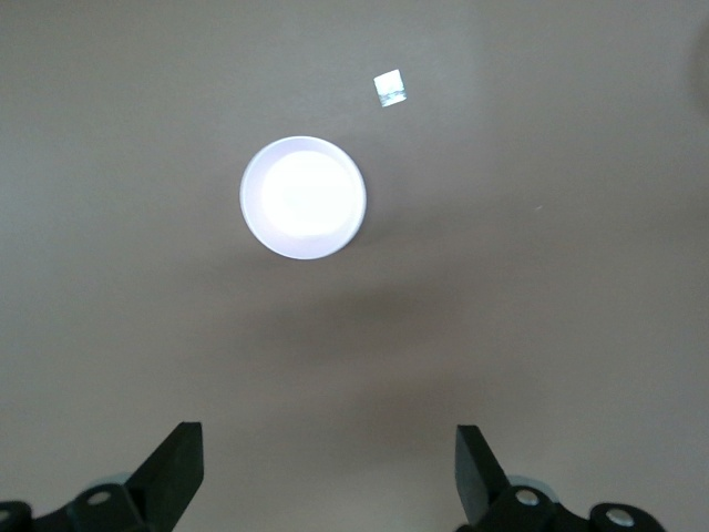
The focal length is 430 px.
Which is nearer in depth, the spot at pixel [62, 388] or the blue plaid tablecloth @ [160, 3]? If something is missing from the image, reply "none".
none
Camera distance of the tiny pale scrap @ [389, 85]? If something is missing from the image, reply "none".
I'd estimate 43.0 centimeters.
Estimate depth: the spot at pixel [445, 350].
Looks like 51.0 centimeters.
